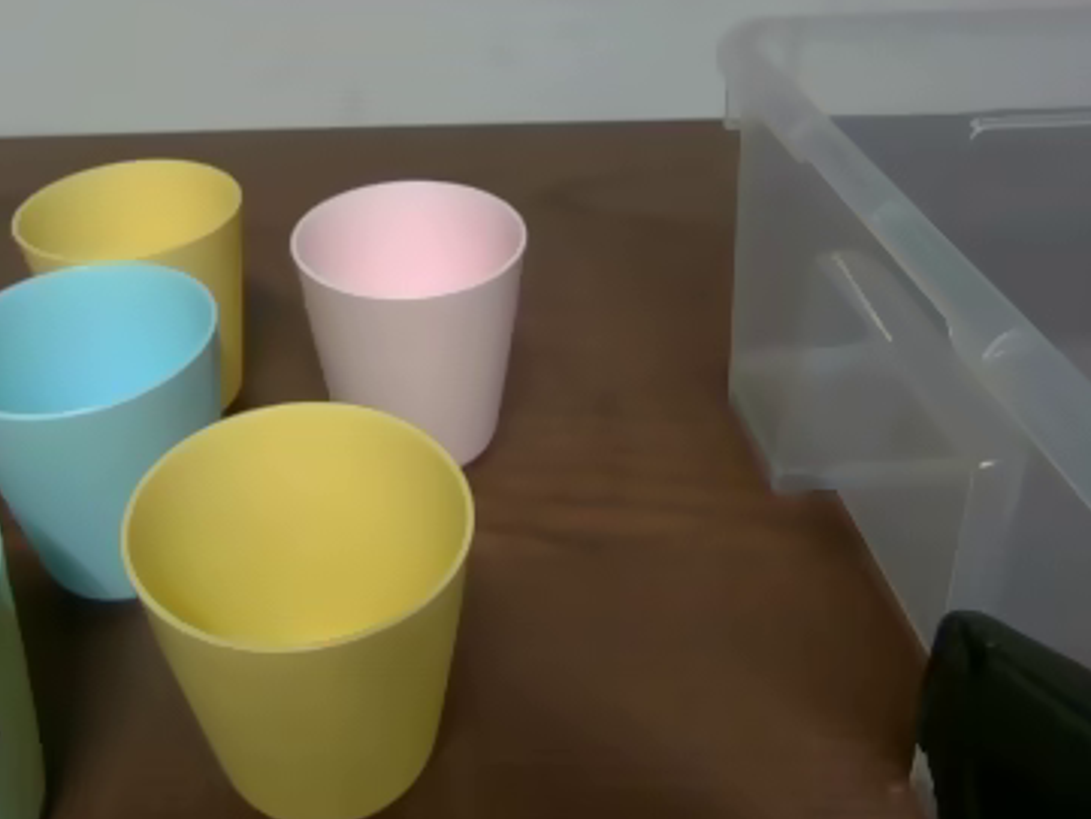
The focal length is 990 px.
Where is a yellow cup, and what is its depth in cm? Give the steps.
Position in the image: (300, 512)
Edges: (248, 416), (410, 784)
Apparent size = sqrt((410 - 248)**2 + (784 - 416)**2) = 402 px
Actual size ~ 9.9 cm
Distance = focal length * actual size / apparent size = 990 * 9.9 / 402 = 24.4 cm
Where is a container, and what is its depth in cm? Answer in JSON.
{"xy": [1080, 155], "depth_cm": 35.5}
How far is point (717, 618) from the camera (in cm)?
29.2
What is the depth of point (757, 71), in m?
0.30
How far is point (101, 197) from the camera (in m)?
0.36
